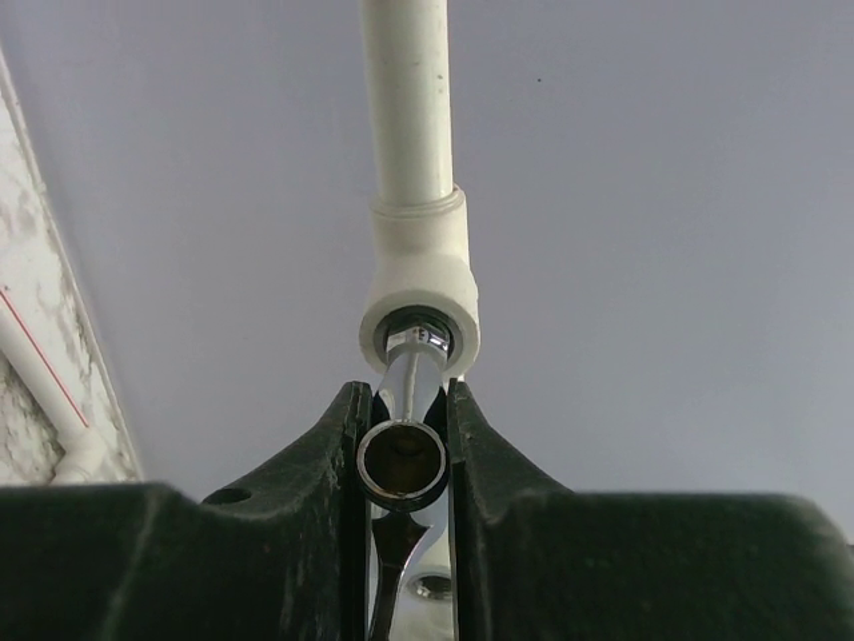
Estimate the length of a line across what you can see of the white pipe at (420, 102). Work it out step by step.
True span: about 2.3 cm
Opposite edges: (370, 104), (449, 101)
Apparent span = sqrt((449 - 370)^2 + (104 - 101)^2) = 79 px
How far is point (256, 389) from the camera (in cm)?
61.0
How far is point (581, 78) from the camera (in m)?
0.473
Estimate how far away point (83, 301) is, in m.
0.560
